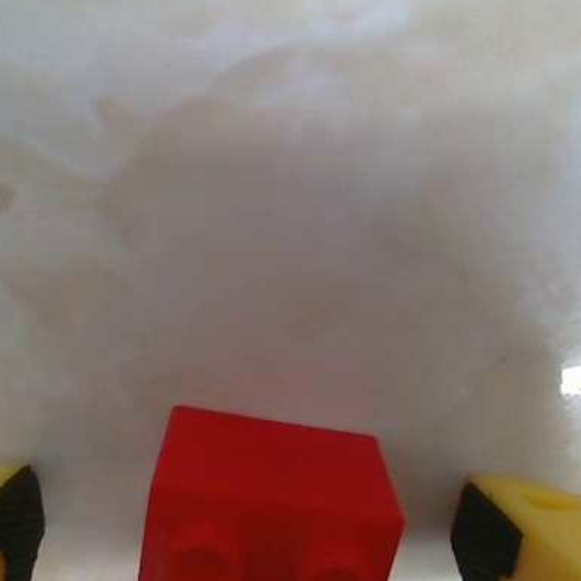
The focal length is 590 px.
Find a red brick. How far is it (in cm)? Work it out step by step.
Location: (269, 524)
Opposite edges: (146, 519), (395, 551)
Apparent size = √((395 − 146)² + (551 − 519)²) = 251 px
Real size ≈ 3.1 cm
Depth = focal length × real size / apparent size = 590 × 3.1 / 251 = 7.3 cm
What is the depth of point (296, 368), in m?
0.087
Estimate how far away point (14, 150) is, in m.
0.079
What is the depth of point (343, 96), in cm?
7.6
